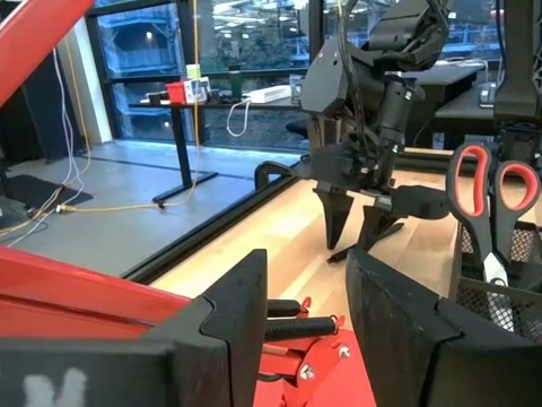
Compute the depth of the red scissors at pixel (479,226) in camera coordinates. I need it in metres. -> 0.322 metres from the camera.
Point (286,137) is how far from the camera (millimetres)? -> Approximately 3364 millimetres.
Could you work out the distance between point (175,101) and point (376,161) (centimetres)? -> I'd say 228.6 centimetres.
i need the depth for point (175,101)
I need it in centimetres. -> 245.5 centimetres, roughly.
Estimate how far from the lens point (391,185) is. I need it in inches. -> 17.0 inches.
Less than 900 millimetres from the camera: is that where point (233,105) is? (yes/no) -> no
